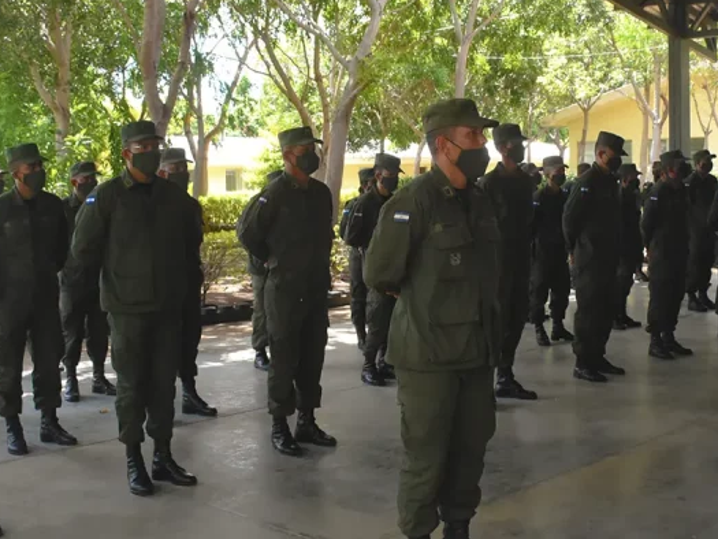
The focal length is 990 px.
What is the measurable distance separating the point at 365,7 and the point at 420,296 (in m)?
15.3

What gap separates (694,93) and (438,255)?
30.6m

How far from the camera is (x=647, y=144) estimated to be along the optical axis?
105 ft

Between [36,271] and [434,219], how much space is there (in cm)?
329

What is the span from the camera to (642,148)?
32.1 metres

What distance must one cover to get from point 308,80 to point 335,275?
10624 mm

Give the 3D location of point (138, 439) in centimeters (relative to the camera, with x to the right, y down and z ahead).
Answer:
(-117, 90, 525)

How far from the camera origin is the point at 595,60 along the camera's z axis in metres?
29.6

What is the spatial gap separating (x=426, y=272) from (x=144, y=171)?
1.95 metres

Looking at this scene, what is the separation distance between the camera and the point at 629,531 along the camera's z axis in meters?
4.52

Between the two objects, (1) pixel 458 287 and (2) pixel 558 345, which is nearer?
(1) pixel 458 287

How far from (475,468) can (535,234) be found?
598 cm

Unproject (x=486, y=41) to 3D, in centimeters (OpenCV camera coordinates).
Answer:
(268, -481, 2089)

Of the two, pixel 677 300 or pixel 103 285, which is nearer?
pixel 103 285

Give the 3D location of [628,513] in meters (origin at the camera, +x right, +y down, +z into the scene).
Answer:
(1.30, 1.18, 4.77)

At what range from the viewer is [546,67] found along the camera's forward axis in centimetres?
2926

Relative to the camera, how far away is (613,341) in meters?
10.0

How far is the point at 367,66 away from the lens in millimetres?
16704

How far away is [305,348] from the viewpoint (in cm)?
607

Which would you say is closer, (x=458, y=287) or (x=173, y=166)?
(x=458, y=287)

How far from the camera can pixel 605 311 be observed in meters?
7.90

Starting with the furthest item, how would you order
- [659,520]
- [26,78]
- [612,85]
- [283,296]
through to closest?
[612,85] → [26,78] → [283,296] → [659,520]

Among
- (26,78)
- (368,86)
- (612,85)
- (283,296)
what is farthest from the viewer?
(612,85)
